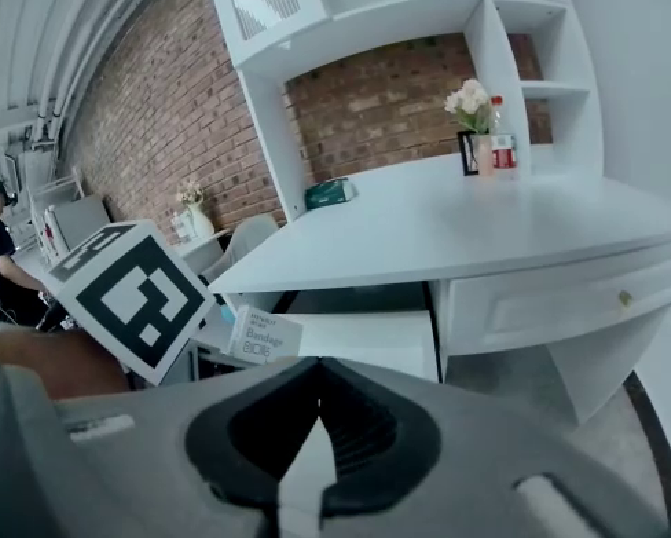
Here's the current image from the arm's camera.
Question: Does the surface at x=183, y=175 or the surface at x=475, y=340 sit farther from the camera?
Answer: The surface at x=183, y=175.

Question: Determine whether the surface at x=470, y=152 or the surface at x=367, y=138 is closer to the camera.
Answer: The surface at x=470, y=152.

Question: The surface at x=483, y=304 — depth? A rough figure will do.
Answer: 24 centimetres.

Question: distance from camera to the surface at x=149, y=113? A rough figure will do.
Answer: 78 centimetres.

Question: Tell me the distance from the viewpoint to the surface at x=299, y=58. A rough figure will do.
Answer: 46 centimetres.

Question: Find the distance between the surface at x=183, y=175 and the surface at x=299, y=58. A rough figure will do.
Answer: 97 centimetres.

Question: Compute the norm of the vector from the surface at x=149, y=113 to the surface at x=483, y=304. A rough figure will do.
Answer: 178 centimetres.

